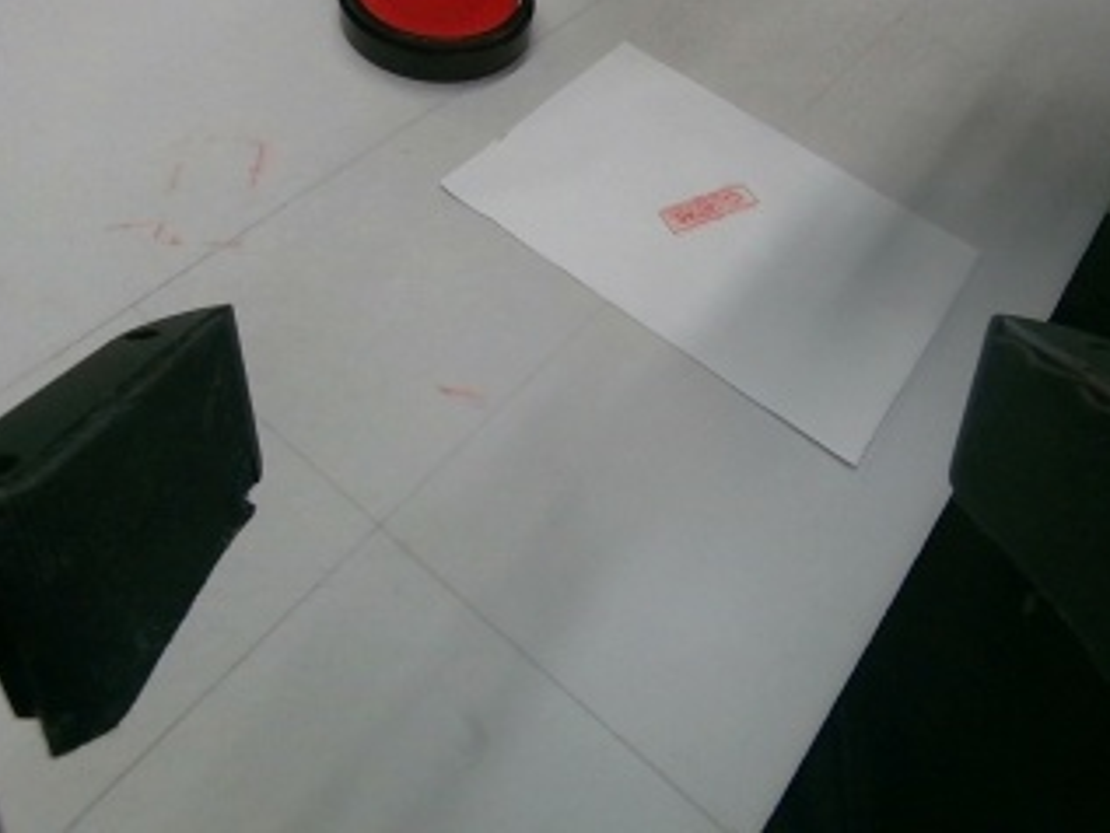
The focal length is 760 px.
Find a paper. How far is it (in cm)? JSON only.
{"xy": [712, 239], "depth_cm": 24.2}
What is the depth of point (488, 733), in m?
0.162
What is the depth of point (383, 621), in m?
0.170
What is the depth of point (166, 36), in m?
0.254
